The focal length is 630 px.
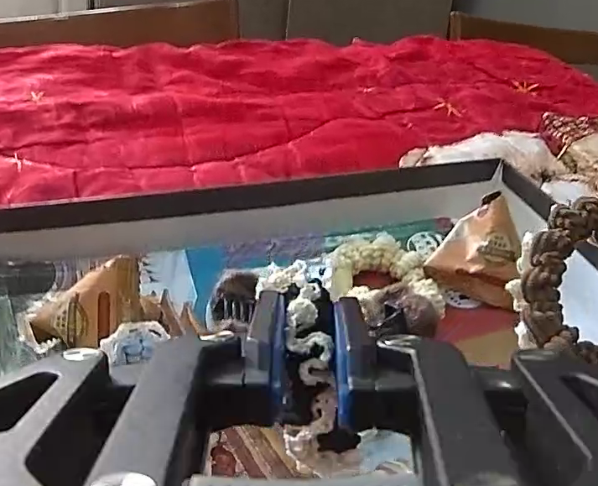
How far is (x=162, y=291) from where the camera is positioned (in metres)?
0.295

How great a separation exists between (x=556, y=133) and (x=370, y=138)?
0.173 meters

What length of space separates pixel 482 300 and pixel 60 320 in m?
0.199

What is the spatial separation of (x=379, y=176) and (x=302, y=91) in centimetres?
20.9

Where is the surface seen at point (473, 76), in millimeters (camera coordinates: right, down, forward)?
(175, -164, 593)

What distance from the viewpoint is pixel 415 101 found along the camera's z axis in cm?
51.7

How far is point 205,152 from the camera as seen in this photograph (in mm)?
418

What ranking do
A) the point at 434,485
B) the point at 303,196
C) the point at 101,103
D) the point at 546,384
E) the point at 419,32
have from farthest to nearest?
the point at 419,32 > the point at 101,103 > the point at 303,196 > the point at 546,384 > the point at 434,485

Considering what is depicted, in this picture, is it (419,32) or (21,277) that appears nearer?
(21,277)

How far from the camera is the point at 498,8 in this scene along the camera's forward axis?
1459 mm

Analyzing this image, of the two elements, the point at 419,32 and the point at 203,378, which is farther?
the point at 419,32

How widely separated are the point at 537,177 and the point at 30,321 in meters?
0.356

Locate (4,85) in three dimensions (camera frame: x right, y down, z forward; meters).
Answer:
(-0.244, -0.124, 0.464)

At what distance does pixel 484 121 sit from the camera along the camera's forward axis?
50.4 cm

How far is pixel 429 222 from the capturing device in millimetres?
361

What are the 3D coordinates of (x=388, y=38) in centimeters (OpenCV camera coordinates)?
(22.8, -51.4, 150.9)

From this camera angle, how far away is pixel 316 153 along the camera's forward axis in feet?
1.424

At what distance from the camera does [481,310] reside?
307mm

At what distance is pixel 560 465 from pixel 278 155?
365 mm

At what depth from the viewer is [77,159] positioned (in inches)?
15.58

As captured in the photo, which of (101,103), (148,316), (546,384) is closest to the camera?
(546,384)

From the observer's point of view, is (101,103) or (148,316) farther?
(101,103)

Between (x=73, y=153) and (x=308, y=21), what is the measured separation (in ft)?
3.761
